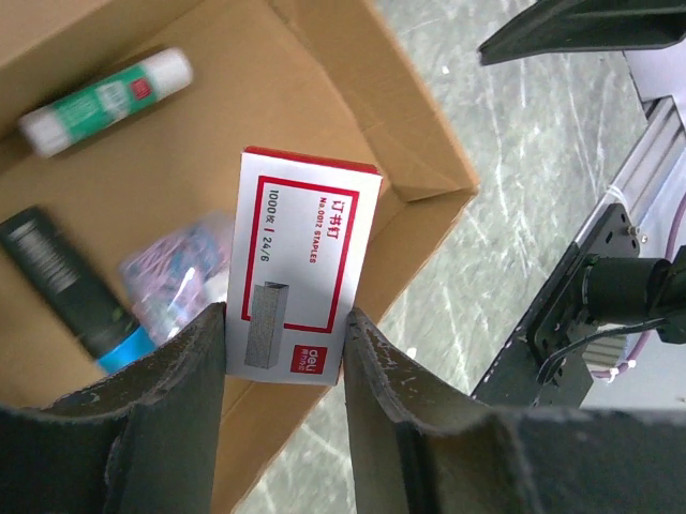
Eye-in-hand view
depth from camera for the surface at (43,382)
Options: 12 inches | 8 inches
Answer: 8 inches
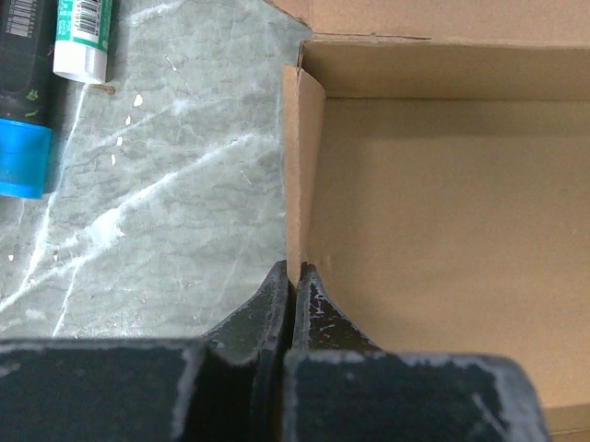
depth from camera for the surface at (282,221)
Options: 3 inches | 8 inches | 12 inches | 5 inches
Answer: 8 inches
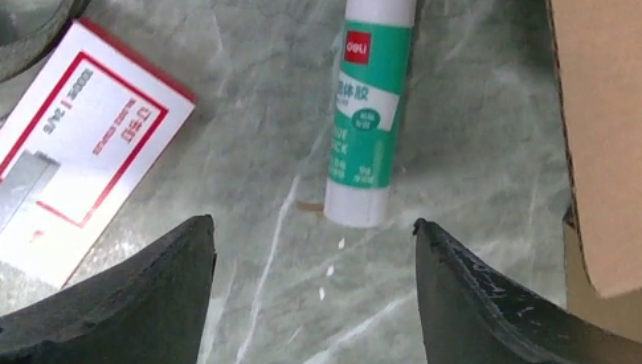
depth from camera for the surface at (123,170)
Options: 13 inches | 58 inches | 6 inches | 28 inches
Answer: 6 inches
